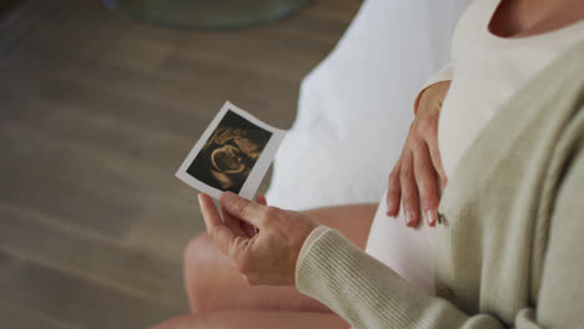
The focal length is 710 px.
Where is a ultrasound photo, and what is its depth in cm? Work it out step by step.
Location: (231, 153)
Endpoints: (192, 186), (267, 125)
Size in the image = sqrt((267 - 192)^2 + (186 - 125)^2) = 97 px
True size: about 10.0 cm
Depth = focal length * true size / size in the image = 710 * 10.0 / 97 = 73.2 cm
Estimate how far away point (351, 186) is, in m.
1.020
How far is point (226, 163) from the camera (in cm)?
72.8
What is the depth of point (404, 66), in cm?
107.6
